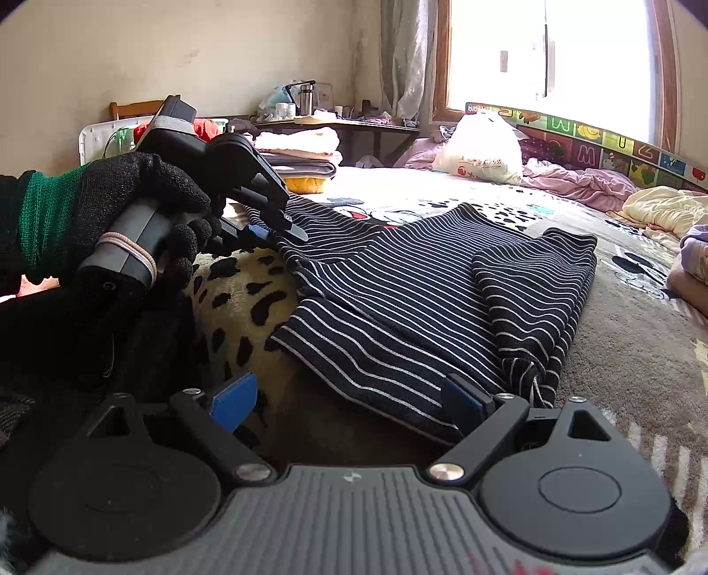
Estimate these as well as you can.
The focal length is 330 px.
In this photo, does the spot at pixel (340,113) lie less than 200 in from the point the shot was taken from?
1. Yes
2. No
1. Yes
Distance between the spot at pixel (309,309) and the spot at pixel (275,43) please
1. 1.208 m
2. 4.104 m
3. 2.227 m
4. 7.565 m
3. 2.227 m
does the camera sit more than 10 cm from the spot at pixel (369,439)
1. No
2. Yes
2. Yes
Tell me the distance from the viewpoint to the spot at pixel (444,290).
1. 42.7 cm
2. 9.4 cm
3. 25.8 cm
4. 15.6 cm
3. 25.8 cm
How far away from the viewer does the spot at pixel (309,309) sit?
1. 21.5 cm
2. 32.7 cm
1. 21.5 cm
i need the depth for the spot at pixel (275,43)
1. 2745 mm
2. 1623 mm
2. 1623 mm
